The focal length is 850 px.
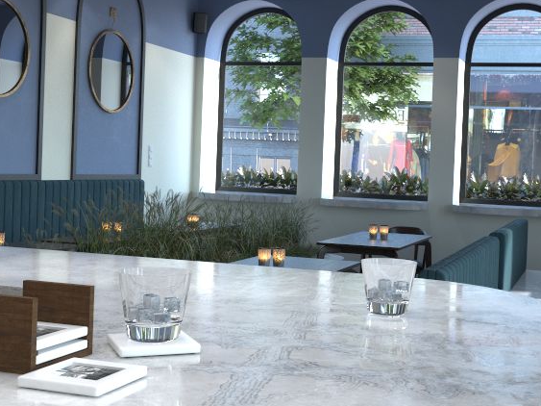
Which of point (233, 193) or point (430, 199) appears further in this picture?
point (233, 193)

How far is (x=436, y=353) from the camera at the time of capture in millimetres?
1318

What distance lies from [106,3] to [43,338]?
8.11 metres

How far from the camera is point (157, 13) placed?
9.82m

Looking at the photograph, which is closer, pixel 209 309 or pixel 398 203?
pixel 209 309

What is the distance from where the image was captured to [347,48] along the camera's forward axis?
34.7ft

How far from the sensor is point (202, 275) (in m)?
2.15

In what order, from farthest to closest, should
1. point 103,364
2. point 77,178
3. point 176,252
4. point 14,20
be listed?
point 77,178, point 14,20, point 176,252, point 103,364

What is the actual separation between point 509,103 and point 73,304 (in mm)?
9257

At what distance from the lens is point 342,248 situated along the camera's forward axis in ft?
23.2

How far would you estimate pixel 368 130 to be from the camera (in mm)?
10516

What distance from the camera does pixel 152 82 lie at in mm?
9799

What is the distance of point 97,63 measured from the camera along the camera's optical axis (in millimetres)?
8735

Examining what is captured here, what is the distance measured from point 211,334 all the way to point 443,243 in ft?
28.1

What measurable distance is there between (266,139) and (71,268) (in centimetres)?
887

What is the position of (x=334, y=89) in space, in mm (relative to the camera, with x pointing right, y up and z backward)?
(801, 1404, -10533)

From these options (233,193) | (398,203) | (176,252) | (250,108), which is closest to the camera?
(176,252)

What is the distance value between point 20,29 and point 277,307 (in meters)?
6.52

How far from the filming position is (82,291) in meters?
1.26

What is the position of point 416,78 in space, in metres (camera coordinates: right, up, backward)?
(1.78, 1.52, -10.27)

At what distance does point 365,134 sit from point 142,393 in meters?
9.63

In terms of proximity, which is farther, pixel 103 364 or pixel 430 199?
pixel 430 199

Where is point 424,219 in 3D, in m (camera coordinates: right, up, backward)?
(1.78, -0.20, -9.79)
